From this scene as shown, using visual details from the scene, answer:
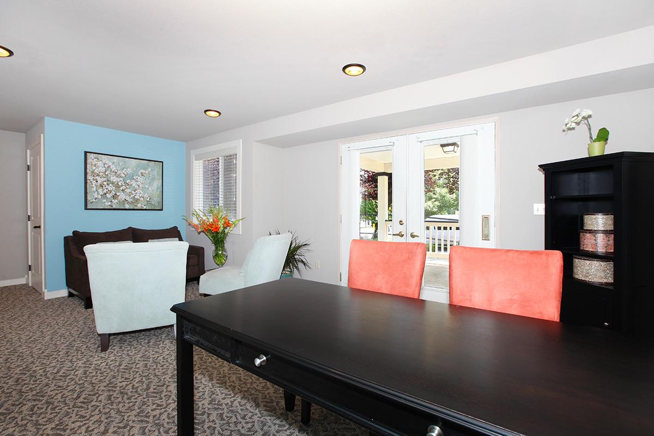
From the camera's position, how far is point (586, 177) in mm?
2723

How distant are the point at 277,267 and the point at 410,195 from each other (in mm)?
1769

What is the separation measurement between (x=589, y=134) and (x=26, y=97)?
549cm

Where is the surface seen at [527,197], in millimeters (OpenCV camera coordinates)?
(1935, -203, 3111)

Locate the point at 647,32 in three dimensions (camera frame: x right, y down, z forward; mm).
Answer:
(2130, -1232, 2139)

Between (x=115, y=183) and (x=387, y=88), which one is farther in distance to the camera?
(x=115, y=183)

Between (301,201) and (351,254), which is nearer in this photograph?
(351,254)

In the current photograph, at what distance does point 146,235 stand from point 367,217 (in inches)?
136

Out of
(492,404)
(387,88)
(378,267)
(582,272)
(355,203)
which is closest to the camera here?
(492,404)

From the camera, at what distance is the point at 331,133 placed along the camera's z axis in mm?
4113

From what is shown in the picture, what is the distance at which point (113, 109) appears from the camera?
155 inches

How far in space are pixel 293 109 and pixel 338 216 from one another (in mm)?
1521

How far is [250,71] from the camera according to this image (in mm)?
2859

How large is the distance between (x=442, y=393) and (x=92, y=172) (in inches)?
217

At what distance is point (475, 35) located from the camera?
2244 millimetres

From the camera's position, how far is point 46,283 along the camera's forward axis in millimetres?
4332

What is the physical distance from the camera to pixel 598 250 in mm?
2395

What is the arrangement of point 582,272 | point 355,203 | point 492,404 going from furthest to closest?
point 355,203 → point 582,272 → point 492,404

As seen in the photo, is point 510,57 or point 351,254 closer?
point 351,254

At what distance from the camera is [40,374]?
234 cm

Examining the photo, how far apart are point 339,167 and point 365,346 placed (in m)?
3.62

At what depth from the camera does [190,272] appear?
4.88 metres

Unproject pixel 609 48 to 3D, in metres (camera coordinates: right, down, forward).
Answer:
(1.98, -1.19, 2.26)
